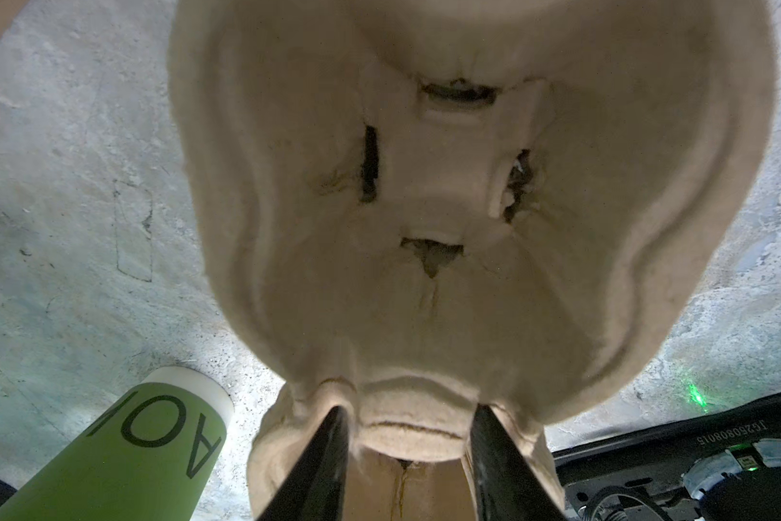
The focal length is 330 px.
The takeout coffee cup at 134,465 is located 15.7 centimeters from the end effector's fingertips.
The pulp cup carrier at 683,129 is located 9.2 centimeters from the end effector's fingertips.
